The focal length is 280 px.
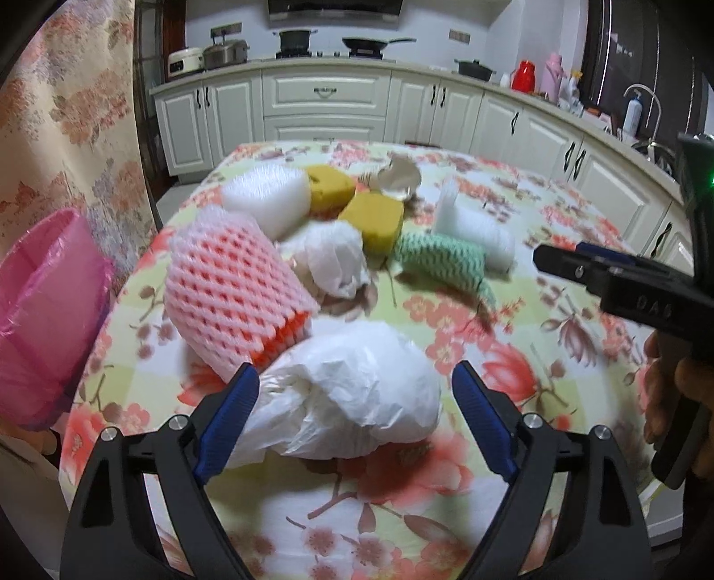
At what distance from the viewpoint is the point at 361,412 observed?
0.306 feet

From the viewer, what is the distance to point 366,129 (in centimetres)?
144.4

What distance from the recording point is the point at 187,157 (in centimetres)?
143.5

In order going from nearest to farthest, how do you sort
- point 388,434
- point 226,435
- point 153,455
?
point 153,455 < point 226,435 < point 388,434

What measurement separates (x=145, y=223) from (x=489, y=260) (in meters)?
0.68

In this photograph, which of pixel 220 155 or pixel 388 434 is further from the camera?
pixel 220 155

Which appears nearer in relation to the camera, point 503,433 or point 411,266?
point 503,433

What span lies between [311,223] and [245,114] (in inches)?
61.39

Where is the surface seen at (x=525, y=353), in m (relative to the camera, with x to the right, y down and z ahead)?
(0.131, 0.046, 0.180)

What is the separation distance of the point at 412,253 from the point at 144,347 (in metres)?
0.22

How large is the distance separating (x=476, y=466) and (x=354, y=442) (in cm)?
8.1

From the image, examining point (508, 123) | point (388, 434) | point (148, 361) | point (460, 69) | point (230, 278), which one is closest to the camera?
point (388, 434)

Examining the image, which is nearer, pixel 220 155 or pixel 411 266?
pixel 411 266

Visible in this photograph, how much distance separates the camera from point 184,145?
4.476 feet

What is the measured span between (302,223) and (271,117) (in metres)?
1.51

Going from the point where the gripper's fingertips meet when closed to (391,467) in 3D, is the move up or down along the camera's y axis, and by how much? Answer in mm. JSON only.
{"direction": "down", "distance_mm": 61}

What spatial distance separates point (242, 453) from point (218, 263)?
96mm

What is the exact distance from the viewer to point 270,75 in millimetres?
1133

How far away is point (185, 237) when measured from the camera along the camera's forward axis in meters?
0.13

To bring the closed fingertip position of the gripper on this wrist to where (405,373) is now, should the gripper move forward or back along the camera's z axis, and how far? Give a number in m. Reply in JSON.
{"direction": "back", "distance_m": 0.025}

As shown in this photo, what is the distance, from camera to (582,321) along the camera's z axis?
205 millimetres

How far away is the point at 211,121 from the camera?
1282 mm

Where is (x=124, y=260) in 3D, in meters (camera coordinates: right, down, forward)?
(-0.452, -0.065, 0.394)

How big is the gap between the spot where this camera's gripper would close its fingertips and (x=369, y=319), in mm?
67

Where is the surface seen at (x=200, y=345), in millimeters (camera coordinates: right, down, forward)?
(-83, 28, 129)

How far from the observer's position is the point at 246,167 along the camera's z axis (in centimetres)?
37.1

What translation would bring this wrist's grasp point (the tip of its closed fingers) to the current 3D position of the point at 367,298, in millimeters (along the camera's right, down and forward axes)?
(9, -31, 77)
